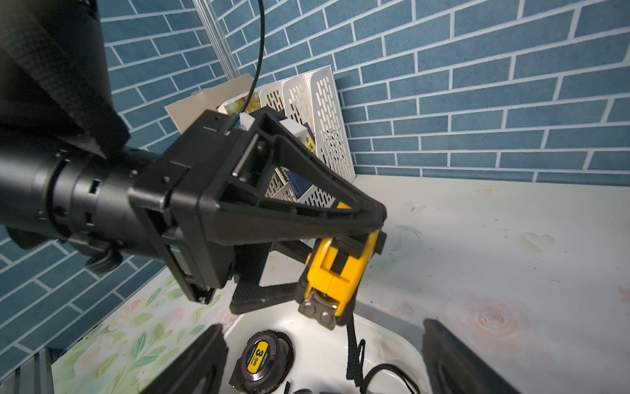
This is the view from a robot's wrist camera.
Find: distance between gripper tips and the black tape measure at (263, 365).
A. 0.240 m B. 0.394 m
A. 0.240 m
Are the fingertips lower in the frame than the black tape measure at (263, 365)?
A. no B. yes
A. no
